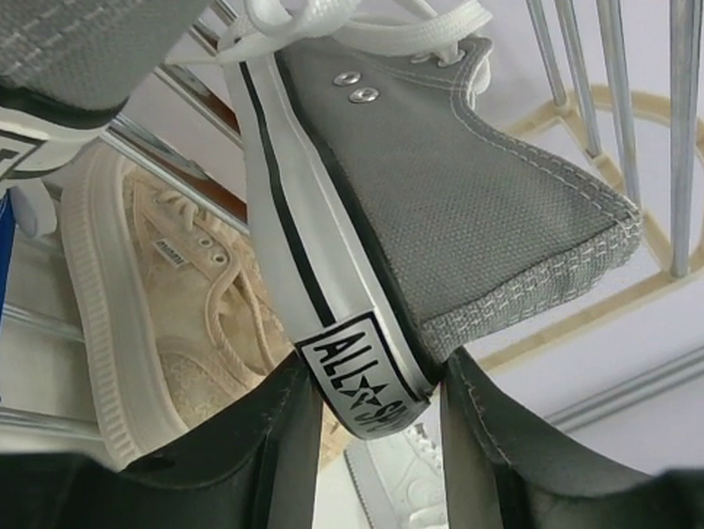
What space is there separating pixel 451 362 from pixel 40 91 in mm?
91

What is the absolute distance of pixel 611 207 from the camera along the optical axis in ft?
0.420

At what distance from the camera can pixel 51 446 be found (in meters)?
0.308

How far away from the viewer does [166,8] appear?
81mm

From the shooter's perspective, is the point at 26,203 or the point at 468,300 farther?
the point at 26,203

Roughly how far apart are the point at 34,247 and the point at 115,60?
1.026ft

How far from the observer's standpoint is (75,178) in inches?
14.77

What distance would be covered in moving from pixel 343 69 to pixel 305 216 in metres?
0.066

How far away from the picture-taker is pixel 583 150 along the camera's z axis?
0.446m

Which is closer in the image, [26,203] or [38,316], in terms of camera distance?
[26,203]

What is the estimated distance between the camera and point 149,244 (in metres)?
0.339

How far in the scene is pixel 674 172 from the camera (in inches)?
10.38

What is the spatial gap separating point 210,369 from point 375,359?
195mm

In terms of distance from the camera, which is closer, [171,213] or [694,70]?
[694,70]

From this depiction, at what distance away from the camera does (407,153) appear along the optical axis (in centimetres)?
14.9

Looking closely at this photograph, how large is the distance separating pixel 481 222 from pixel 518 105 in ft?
1.273

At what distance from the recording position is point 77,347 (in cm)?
34.9

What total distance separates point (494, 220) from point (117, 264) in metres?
0.266

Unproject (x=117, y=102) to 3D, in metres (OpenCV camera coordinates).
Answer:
(-0.039, -0.027, 0.097)

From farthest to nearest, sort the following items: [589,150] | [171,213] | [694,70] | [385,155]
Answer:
[589,150]
[171,213]
[694,70]
[385,155]

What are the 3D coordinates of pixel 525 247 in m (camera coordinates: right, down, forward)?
(0.039, -0.004, 0.128)

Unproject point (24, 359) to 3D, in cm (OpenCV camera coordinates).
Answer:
(-18.1, 5.2, 31.7)

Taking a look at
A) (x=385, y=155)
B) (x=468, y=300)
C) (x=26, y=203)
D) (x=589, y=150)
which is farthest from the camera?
(x=589, y=150)
